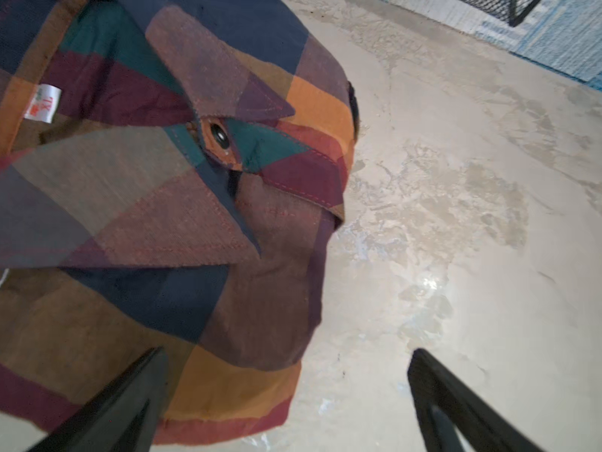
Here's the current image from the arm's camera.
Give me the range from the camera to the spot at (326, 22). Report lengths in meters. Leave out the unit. 0.323
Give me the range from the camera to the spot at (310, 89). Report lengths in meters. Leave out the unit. 0.162
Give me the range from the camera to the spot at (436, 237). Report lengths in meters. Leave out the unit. 0.246
